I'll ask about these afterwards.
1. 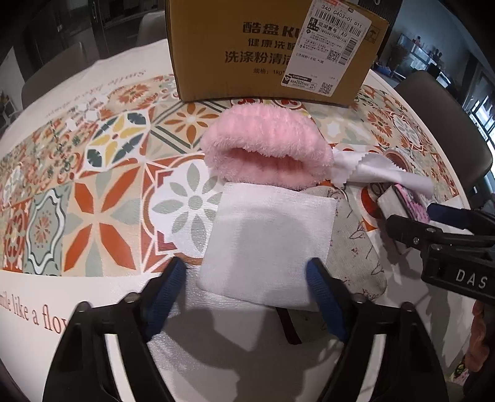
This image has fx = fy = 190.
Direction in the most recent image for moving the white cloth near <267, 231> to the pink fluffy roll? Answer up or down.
Up
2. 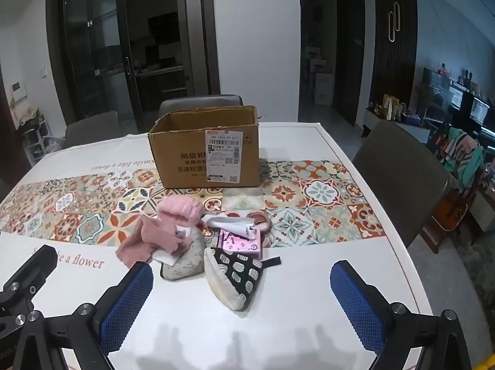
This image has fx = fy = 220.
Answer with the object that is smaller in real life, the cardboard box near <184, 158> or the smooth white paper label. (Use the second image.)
The smooth white paper label
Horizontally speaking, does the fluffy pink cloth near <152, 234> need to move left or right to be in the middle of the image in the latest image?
Right
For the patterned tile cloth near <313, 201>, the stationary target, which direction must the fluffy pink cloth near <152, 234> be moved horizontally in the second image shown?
Right
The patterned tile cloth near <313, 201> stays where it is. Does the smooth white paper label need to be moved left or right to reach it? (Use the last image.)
Right
